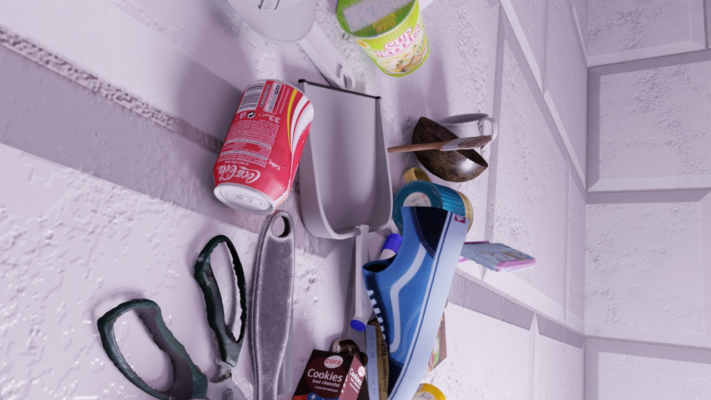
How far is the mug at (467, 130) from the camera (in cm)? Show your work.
Edges: (437, 120), (487, 159)
Actual size across the view: about 10.3 cm
Apparent size = sqrt((487 - 437)^2 + (159 - 120)^2) = 63 px
Focal length: about 510 px
Depth = focal length * actual size / apparent size = 510 * 10.3 / 63 = 83.4 cm
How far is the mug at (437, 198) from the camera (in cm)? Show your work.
Edges: (392, 204), (471, 204)
Actual size across the view: about 11.3 cm
Apparent size = 471 - 392 = 79 px
Depth = focal length * actual size / apparent size = 510 * 11.3 / 79 = 72.9 cm
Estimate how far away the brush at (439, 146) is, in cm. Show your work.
Edges: (387, 150), (491, 140)
Actual size across the view: about 13.2 cm
Apparent size = sqrt((491 - 387)^2 + (150 - 140)^2) = 104 px
Depth = focal length * actual size / apparent size = 510 * 13.2 / 104 = 64.7 cm
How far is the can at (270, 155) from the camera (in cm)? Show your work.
Edges: (284, 82), (241, 211)
Actual size across the view: about 11.5 cm
Apparent size = sqrt((284 - 241)^2 + (211 - 82)^2) = 136 px
Depth = focal length * actual size / apparent size = 510 * 11.5 / 136 = 43.1 cm
